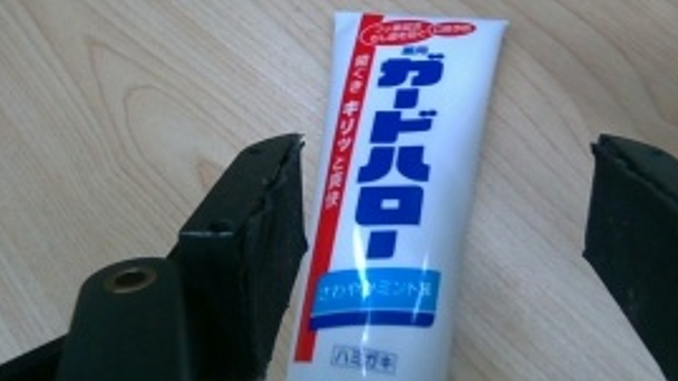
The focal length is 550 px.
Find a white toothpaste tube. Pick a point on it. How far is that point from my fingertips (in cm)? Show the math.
Where the fingertips would meet: pixel (443, 170), depth ≈ 11.2 cm
White toothpaste tube: pixel (414, 61), depth ≈ 17.6 cm
Forward = object depth - fingertip depth = 17.6 - 11.2 = 6.4 cm
Right of the fingertips ≈ -0.4 cm
Down from the fingertips ≈ -3.1 cm
Total distance = sqrt(forward^2 + right^2 + down^2) = sqrt(6.4^2 + (-0.4)^2 + (-3.1)^2) = 7.1 cm
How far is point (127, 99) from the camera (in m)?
0.199
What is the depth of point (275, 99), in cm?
19.6
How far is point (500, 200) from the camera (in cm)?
17.7
